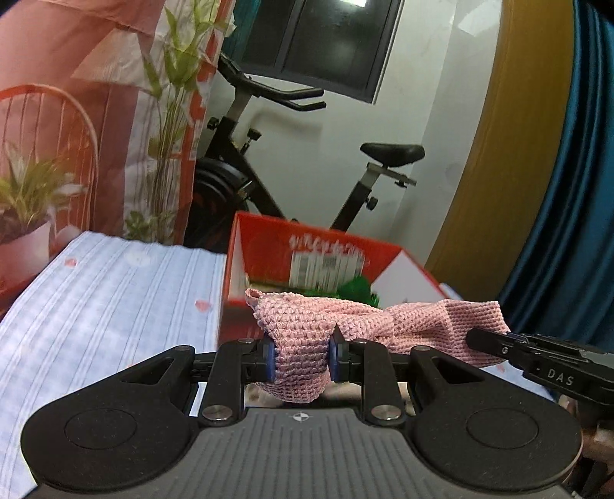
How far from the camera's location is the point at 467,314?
19.7cm

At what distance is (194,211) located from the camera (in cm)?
113.3

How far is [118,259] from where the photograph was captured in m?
0.44

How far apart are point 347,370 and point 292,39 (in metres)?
1.59

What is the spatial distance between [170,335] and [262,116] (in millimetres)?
1183

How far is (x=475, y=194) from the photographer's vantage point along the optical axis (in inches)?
27.92

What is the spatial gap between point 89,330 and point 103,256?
196 mm

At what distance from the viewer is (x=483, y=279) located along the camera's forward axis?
810 millimetres

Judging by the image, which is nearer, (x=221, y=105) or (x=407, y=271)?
(x=407, y=271)

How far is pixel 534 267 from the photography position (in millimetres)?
727

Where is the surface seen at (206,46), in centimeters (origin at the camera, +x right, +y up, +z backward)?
(-29.8, 66.6, -67.6)

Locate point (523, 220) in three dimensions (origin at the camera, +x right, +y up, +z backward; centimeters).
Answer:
(70.8, 12.8, -70.9)

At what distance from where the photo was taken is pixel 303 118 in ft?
4.01

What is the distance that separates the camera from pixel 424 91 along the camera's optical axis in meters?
1.10

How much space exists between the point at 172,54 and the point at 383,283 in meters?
0.76

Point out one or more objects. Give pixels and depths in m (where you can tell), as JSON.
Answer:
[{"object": "exercise bike", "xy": [259, 190], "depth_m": 1.104}, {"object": "pink knitted cloth", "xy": [368, 319]}, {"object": "pale striped bedsheet", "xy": [108, 307], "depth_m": 0.337}, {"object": "open red cardboard box", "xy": [307, 250], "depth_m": 0.477}]

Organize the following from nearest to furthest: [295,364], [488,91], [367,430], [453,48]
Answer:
[367,430] < [295,364] < [488,91] < [453,48]

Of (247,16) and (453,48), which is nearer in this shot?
(453,48)
